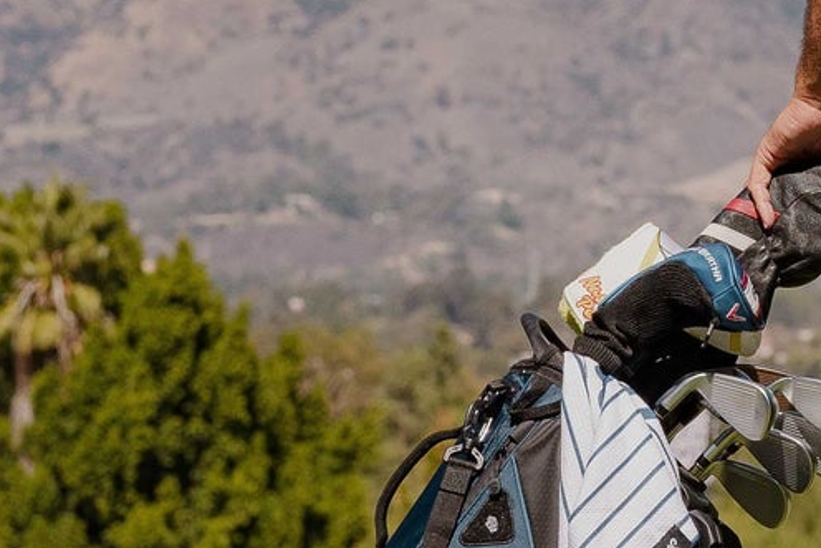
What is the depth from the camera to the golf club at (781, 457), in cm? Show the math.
Edges: (751, 442), (801, 492)
Actual span parallel to the image plane ≈ 9.4 cm
Apparent span = √((801 − 751)² + (492 − 442)²) = 71 px
Focal length ≈ 3270 px
Depth = focal length × actual span / apparent span = 3270 × 9.4 / 71 = 432.9 cm
